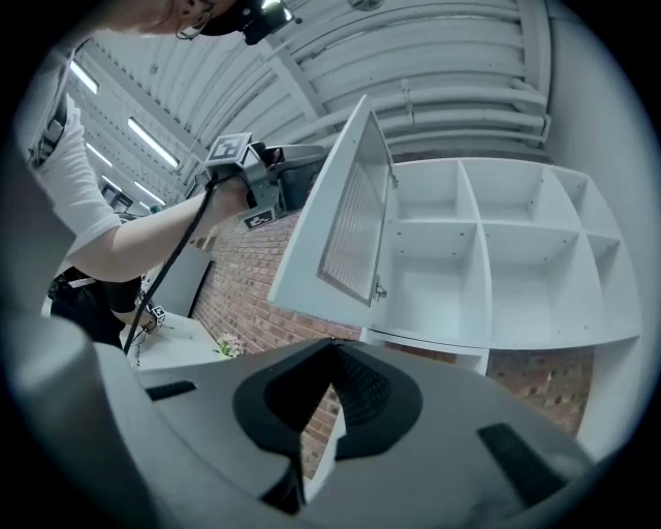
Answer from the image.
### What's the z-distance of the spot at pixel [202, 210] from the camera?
Approx. 206 mm.

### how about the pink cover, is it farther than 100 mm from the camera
No pink cover in this image.

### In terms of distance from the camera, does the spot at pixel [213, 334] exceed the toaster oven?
No toaster oven visible.

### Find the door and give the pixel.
[346, 206]

